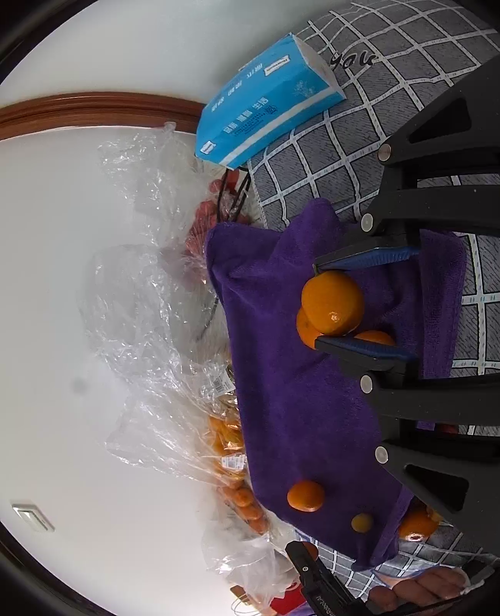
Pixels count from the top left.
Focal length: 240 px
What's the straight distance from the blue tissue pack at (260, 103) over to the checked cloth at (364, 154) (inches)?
That's roughly 3.7 inches.
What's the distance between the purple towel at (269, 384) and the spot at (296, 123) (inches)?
Just about 10.8 inches.
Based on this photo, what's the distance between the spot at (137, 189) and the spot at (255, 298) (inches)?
Estimated: 9.9 inches.
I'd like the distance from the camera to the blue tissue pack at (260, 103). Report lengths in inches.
Depth: 5.7 inches.
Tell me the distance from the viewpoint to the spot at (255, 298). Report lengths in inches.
Somewhere near 9.4 inches.
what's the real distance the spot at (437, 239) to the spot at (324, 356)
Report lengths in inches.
Around 5.2 inches, point to point.
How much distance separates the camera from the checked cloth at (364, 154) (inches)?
The depth is 5.5 inches.
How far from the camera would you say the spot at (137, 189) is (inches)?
The depth is 11.5 inches.
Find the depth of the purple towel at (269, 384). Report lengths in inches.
I'd say 10.3 inches.
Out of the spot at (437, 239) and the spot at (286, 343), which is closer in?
That's the spot at (437, 239).
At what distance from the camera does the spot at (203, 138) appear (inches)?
Estimated at 7.6 inches.
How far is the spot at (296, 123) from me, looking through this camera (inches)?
Roughly 6.7 inches.
